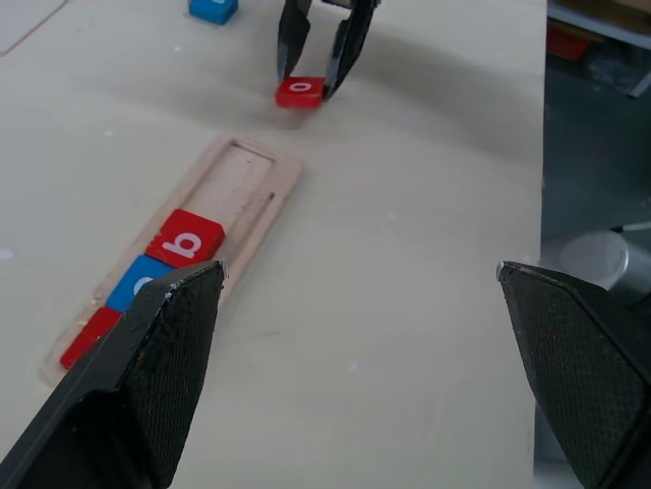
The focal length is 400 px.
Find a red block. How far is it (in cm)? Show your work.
Position in the image: (188, 238)
Edge pixels: (161, 229), (214, 253)
Apparent size = sqrt((214 - 161)^2 + (253 - 229)^2) = 58 px
Physical size ≈ 3.0 cm
Depth = focal length * physical size / apparent size = 400 * 3.0 / 58 = 20.7 cm
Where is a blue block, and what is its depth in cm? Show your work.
Position in the image: (145, 269)
Edge pixels: (106, 305), (158, 260)
Apparent size = sqrt((158 - 106)^2 + (305 - 260)^2) = 69 px
Physical size ≈ 3.1 cm
Depth = focal length * physical size / apparent size = 400 * 3.1 / 69 = 18.0 cm
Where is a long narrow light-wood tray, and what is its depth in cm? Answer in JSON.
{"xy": [238, 187], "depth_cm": 23.0}
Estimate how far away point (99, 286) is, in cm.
19.0
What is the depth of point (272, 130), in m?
0.254
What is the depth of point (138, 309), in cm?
7.0
